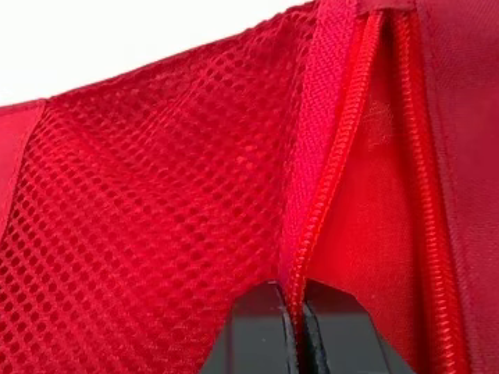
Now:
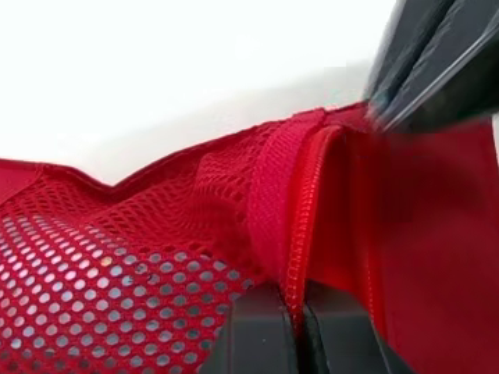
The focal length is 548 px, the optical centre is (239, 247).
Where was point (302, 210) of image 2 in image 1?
moved
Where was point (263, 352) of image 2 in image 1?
on the gripper
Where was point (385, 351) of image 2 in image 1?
on the gripper
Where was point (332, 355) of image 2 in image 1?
on the gripper
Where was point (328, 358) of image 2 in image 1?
on the gripper
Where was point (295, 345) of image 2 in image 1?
on the gripper
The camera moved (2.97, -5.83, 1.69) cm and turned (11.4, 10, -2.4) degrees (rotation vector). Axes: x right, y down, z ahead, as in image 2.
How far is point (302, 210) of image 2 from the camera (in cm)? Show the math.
Same point in image 1: it moved, so can't triangulate
Depth ≈ 9.3 cm
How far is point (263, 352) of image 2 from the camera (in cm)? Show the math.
Same point in image 1: it moves with the camera, so can't triangulate
Depth ≈ 6.8 cm
